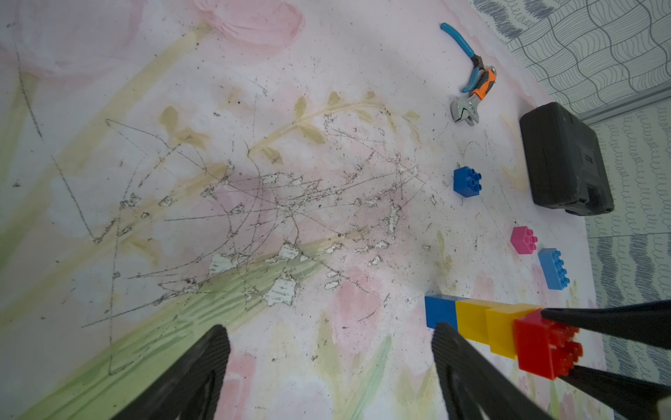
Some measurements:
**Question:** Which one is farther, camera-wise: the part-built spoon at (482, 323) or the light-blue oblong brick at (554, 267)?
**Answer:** light-blue oblong brick

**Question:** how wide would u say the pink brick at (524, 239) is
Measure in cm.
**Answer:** 4.4

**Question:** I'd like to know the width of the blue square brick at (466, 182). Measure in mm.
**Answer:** 37

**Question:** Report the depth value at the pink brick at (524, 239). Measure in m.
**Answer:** 0.385

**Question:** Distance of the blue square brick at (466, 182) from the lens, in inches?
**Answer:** 13.0

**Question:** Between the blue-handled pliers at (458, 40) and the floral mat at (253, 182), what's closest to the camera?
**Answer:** floral mat

